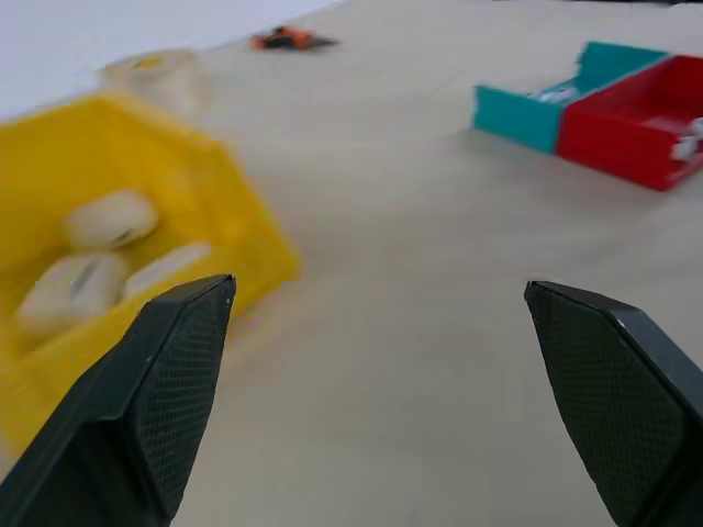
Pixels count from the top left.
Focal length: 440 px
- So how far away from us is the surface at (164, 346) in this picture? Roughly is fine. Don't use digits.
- seven centimetres
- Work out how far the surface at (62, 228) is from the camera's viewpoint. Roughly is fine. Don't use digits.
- twenty-eight centimetres
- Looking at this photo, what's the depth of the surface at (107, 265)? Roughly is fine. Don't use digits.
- twenty-four centimetres
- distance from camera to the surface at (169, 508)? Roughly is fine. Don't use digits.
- seven centimetres
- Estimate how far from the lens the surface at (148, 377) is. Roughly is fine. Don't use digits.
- six centimetres
